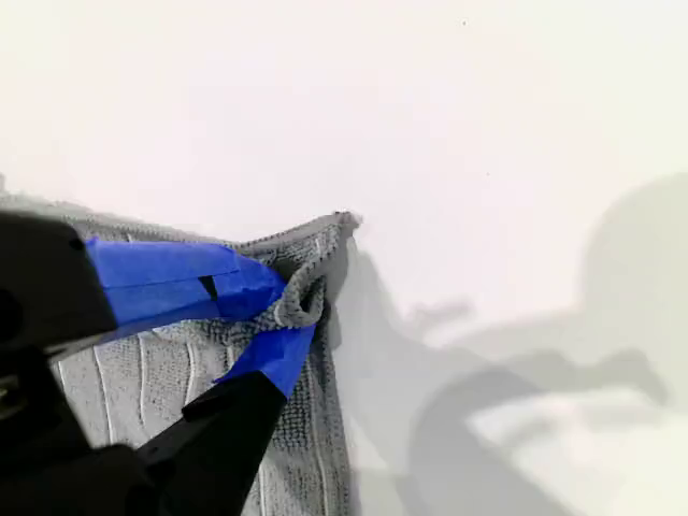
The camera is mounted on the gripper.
Is the surface at [205, 80] nearer the camera than the surface at [550, 49], or is it the reverse?
Options: the surface at [205, 80] | the surface at [550, 49]
Answer:
the surface at [550, 49]
From the camera's point of view, is the surface at [579, 220] or the surface at [148, 142] farther away?
Options: the surface at [148, 142] | the surface at [579, 220]
Answer:
the surface at [148, 142]
What's the camera's distance to the surface at [440, 453]?
Options: 62 cm | 7 cm | 30 cm | 15 cm
Answer:
15 cm
